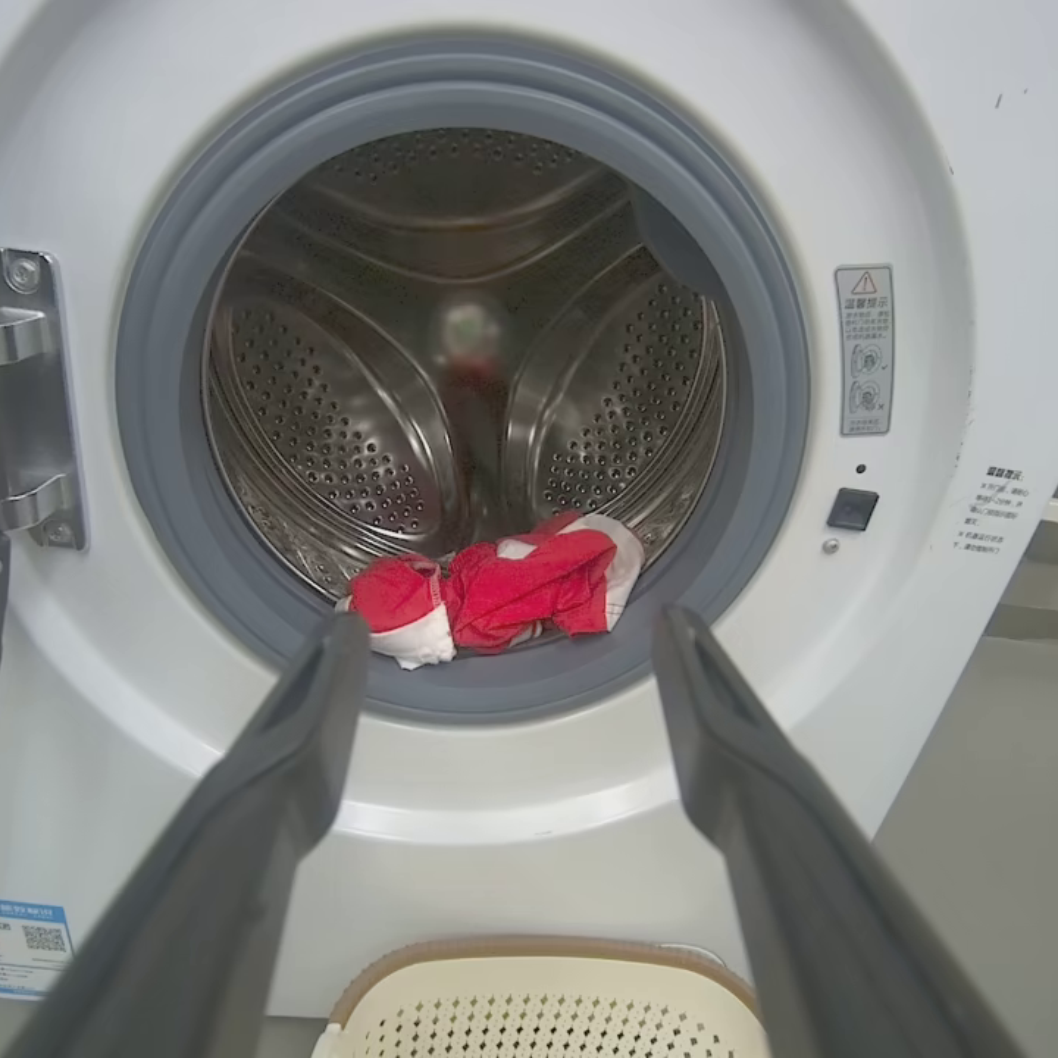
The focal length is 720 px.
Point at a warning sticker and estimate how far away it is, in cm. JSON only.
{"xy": [863, 284], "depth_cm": 32.0}
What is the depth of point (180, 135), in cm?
27.9
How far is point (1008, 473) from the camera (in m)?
0.347
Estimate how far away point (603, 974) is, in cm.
48.7
